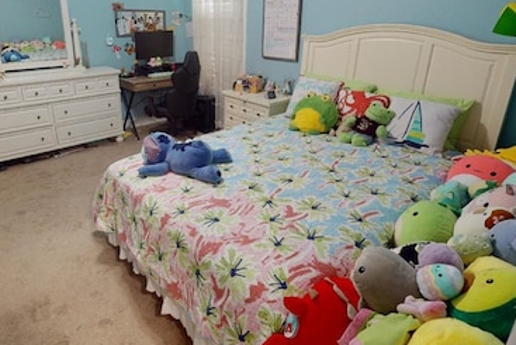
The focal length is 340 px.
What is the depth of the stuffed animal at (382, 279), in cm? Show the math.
Edges: (351, 279), (416, 279)
Real size: about 20.1 cm
Size in pixels = 416 - 351 = 65 px
Depth = focal length * real size / size in pixels = 340 * 20.1 / 65 = 105.1 cm
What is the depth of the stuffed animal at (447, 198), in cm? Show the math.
Edges: (437, 186), (467, 203)
Real size: about 15.5 cm
Size in pixels = sqrt((467 - 437)^2 + (203 - 186)^2) = 34 px
Depth = focal length * real size / size in pixels = 340 * 15.5 / 34 = 155.0 cm
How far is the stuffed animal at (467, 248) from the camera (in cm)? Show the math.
Edges: (447, 244), (491, 244)
Real size: about 14.8 cm
Size in pixels = 491 - 447 = 44 px
Depth = focal length * real size / size in pixels = 340 * 14.8 / 44 = 114.4 cm
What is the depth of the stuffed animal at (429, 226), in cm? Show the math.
Edges: (394, 223), (455, 223)
Real size: about 24.3 cm
Size in pixels = 455 - 394 = 61 px
Depth = focal length * real size / size in pixels = 340 * 24.3 / 61 = 135.4 cm
